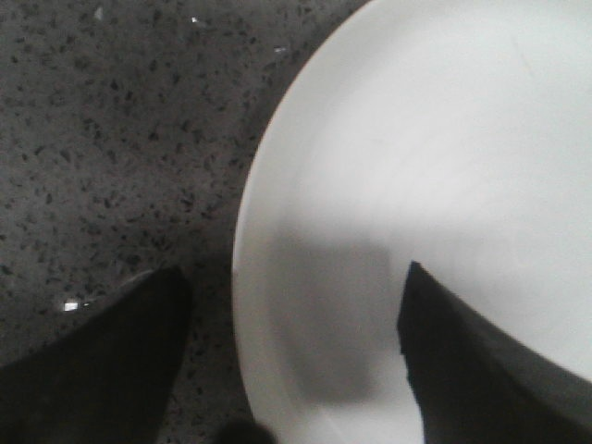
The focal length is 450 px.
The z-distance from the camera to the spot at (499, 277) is 0.150 meters.
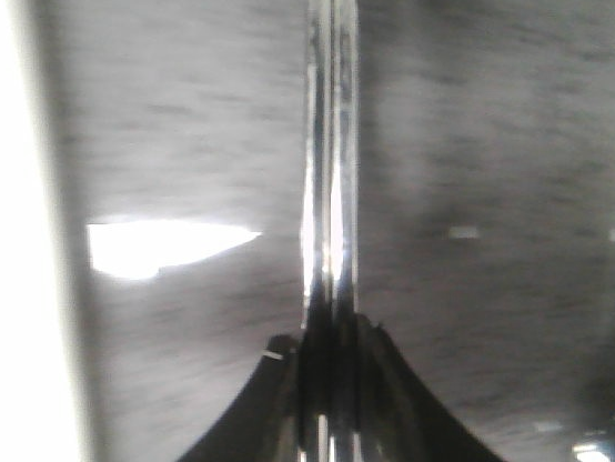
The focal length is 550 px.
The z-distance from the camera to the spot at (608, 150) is 0.137 meters.
